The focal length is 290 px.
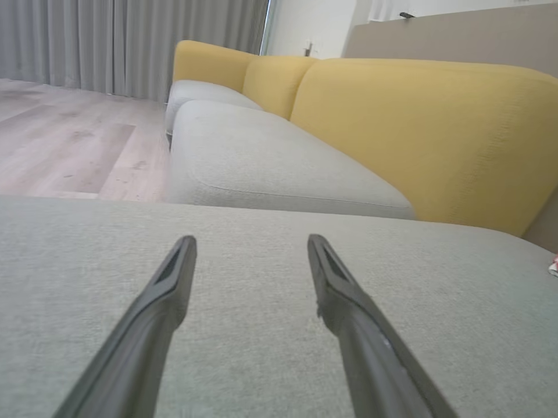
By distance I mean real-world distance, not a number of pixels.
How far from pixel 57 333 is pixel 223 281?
0.361 feet

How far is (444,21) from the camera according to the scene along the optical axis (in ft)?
3.76

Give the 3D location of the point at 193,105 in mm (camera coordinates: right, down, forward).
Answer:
(-371, -450, 1224)

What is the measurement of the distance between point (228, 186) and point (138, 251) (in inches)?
12.35

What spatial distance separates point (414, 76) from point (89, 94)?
3.00 m

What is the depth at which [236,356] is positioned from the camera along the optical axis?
0.16 m

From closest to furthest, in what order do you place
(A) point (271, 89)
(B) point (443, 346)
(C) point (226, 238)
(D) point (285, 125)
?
(B) point (443, 346)
(C) point (226, 238)
(D) point (285, 125)
(A) point (271, 89)

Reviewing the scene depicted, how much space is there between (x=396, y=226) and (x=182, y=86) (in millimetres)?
1882

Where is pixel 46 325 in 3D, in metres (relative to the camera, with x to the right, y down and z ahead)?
(-0.133, 0.067, 0.145)

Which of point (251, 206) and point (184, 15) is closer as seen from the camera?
point (251, 206)

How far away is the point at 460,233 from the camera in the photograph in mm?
480

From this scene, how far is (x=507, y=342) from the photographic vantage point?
0.770ft

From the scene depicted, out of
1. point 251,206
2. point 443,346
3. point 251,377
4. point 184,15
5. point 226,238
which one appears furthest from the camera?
point 184,15

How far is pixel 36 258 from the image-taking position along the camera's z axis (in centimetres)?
18.9

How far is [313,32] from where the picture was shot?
211.8 cm

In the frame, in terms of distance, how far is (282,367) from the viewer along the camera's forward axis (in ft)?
0.53

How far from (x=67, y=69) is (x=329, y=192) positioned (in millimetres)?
3445

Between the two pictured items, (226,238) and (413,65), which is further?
(413,65)

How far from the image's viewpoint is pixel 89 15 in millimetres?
2633

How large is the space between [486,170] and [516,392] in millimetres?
586

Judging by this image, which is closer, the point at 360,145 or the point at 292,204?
the point at 292,204

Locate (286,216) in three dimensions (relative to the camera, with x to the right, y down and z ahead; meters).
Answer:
(0.009, 0.010, 0.368)

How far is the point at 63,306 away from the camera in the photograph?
0.16 m
